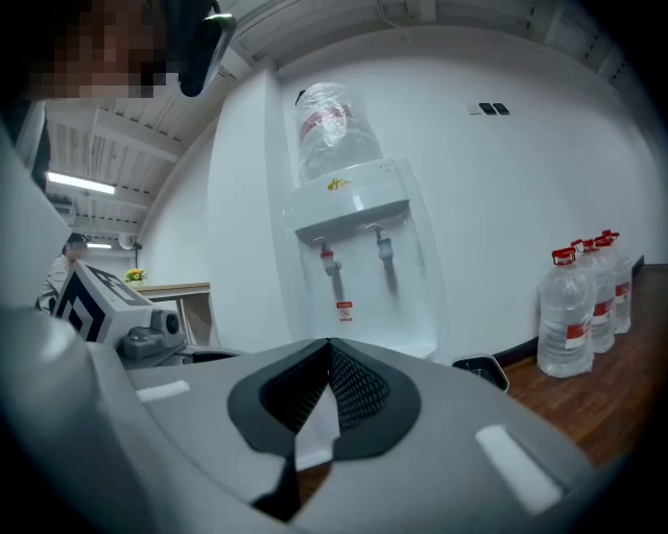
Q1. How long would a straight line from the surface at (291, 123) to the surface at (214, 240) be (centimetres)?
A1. Roughly 86.4 centimetres.

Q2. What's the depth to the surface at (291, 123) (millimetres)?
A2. Its depth is about 801 millimetres.

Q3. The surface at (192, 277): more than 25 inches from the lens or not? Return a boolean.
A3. True

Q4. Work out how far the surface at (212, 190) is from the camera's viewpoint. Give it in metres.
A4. I'd say 0.755 metres.

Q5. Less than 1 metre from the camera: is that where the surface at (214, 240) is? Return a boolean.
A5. True

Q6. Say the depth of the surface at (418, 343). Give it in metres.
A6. The camera is 0.268 metres from the surface at (418, 343).

